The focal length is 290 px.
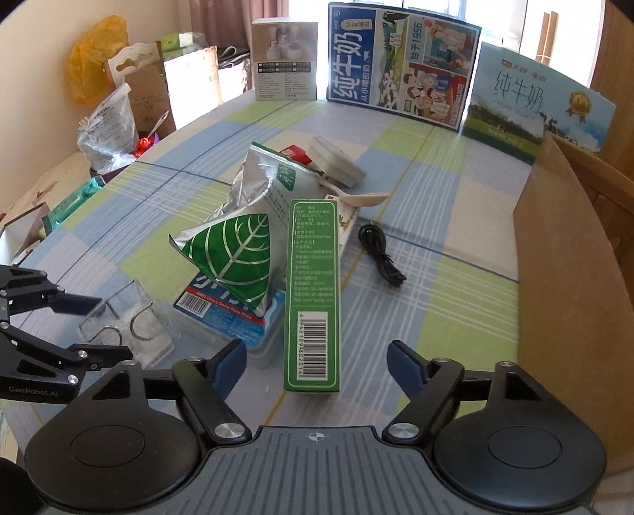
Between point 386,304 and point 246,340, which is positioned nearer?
point 246,340

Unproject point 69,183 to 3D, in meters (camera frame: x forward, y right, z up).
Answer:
(0.929, -1.084, 0.403)

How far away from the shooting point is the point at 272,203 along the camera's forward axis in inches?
8.50

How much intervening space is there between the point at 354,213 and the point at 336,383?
0.182m

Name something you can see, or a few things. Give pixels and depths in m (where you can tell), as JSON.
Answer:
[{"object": "open cardboard box", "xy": [575, 254]}, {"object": "silver-and-green foil bag", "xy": [238, 254], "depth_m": 0.196}, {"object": "blue-labelled plastic case", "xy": [222, 307], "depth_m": 0.203}, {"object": "long green box", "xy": [314, 297], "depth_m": 0.163}, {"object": "black cable", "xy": [382, 258]}, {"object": "white case", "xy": [337, 161], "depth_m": 0.303}]

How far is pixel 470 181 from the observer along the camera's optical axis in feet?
1.219

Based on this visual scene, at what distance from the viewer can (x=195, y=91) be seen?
1.042m

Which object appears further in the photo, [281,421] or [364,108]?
[364,108]

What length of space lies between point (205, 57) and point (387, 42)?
40.43 inches

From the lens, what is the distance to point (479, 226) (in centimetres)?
31.0

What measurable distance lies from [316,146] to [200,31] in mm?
1845

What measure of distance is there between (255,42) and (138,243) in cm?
46.2

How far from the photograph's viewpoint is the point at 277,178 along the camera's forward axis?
0.774 feet

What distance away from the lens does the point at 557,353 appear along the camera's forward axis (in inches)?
5.67

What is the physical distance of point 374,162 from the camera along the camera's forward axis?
391 mm

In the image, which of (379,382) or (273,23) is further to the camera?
(273,23)

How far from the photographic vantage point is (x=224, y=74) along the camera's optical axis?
1.172 meters

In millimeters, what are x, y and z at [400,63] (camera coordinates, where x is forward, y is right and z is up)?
(428, 156, 386)
